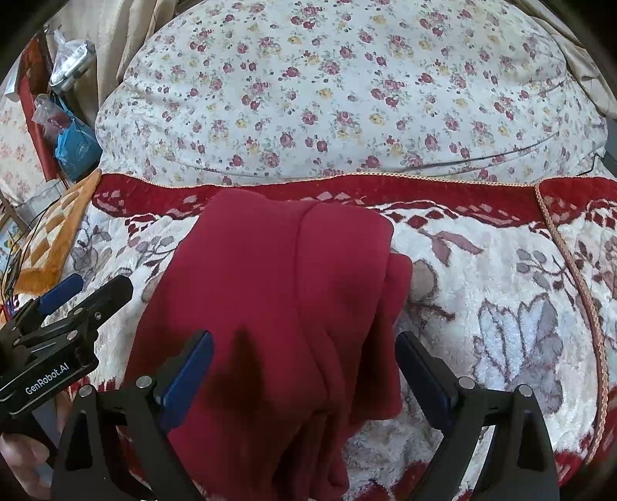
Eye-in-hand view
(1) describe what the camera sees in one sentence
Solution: A dark red piece of fabric, possibly a garment, is bunched up on a floral-patterned couch or bed in front of a black gripper, with a flowered cloth behind it and plastic bags hanging at the left.
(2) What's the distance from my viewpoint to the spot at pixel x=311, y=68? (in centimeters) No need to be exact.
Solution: 33 centimetres
